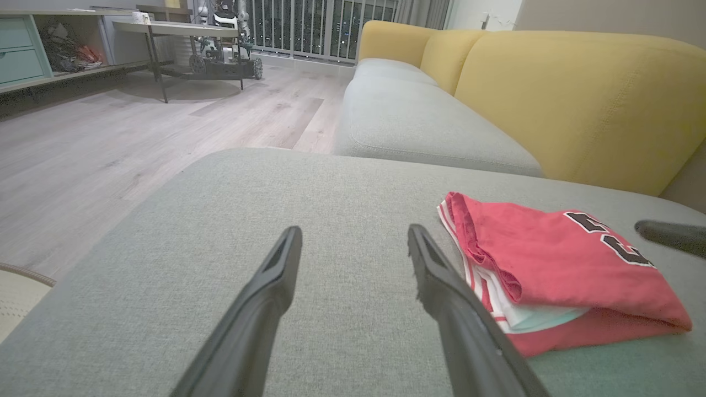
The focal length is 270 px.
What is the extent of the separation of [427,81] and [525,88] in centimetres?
87.0

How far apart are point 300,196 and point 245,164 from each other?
0.141 metres

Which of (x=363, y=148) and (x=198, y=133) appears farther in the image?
(x=198, y=133)

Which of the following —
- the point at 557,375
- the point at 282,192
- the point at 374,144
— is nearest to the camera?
the point at 557,375

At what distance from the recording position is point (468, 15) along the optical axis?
2.435m

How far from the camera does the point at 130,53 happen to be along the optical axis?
6.521 feet

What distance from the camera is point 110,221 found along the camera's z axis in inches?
31.20

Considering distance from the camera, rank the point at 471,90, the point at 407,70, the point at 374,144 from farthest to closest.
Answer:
the point at 407,70, the point at 471,90, the point at 374,144

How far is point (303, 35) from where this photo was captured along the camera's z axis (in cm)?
355.6

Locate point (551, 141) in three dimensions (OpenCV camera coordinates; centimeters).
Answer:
(56.3, -19.4, 74.7)

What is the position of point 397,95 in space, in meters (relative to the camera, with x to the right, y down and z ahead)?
(0.179, -0.461, 1.074)

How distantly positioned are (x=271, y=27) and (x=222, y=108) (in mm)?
2441

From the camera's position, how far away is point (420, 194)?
0.383m

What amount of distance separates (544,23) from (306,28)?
121.52 inches

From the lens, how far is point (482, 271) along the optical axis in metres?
0.258

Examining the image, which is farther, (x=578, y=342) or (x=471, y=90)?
(x=471, y=90)

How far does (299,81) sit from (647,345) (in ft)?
10.565

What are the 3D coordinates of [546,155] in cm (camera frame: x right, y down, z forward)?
(55.9, -15.6, 76.0)

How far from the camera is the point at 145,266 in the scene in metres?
0.241

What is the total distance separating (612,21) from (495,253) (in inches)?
49.48

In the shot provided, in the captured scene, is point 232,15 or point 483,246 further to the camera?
point 232,15

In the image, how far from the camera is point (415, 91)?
1.189 metres

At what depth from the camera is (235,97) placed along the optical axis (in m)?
2.110
